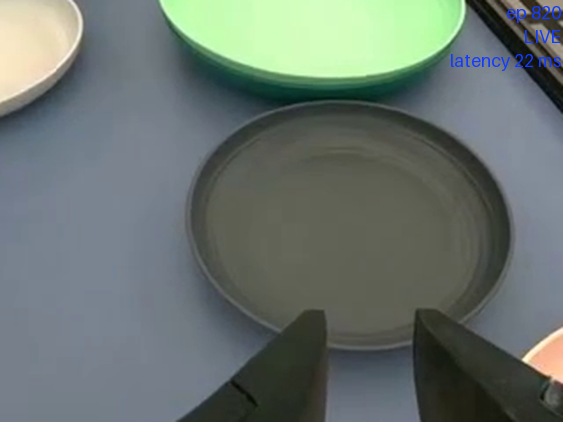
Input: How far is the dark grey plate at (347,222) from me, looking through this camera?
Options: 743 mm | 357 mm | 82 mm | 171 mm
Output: 357 mm
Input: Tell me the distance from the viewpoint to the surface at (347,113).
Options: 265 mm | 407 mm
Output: 407 mm
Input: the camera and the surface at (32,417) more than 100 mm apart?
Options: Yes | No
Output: Yes
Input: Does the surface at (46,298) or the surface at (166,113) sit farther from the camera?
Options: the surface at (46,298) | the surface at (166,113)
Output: the surface at (166,113)
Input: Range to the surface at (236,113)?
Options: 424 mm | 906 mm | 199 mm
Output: 424 mm
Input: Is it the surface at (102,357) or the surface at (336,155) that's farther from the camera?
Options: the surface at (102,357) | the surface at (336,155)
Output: the surface at (336,155)
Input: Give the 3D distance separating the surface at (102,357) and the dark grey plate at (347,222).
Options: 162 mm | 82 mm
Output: 162 mm
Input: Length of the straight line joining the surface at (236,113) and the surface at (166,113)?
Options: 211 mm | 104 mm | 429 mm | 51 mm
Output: 51 mm
